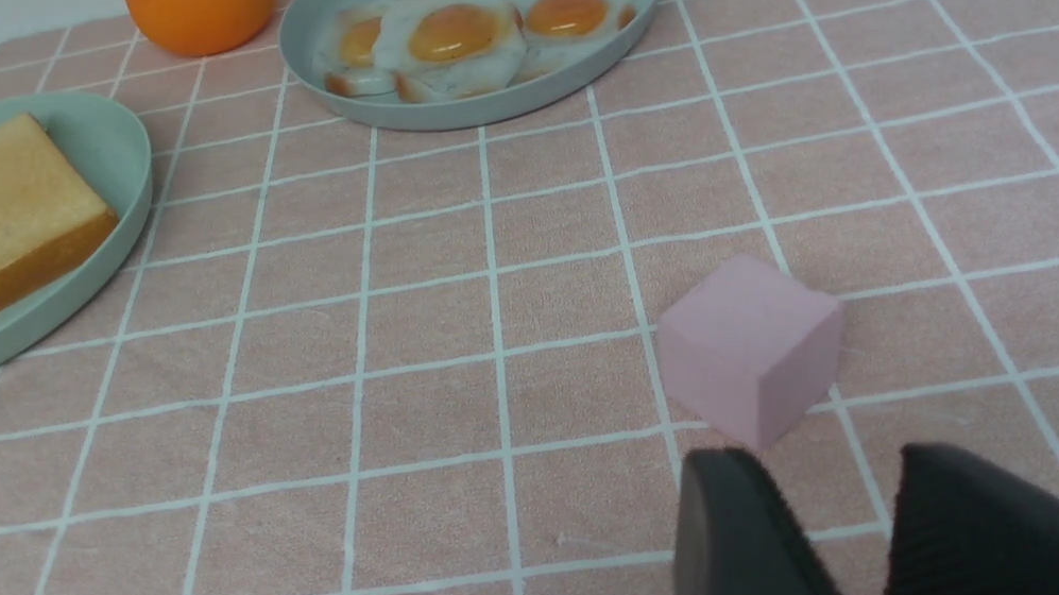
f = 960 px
the pink cube near 751,344 width (real) (mm) = 51
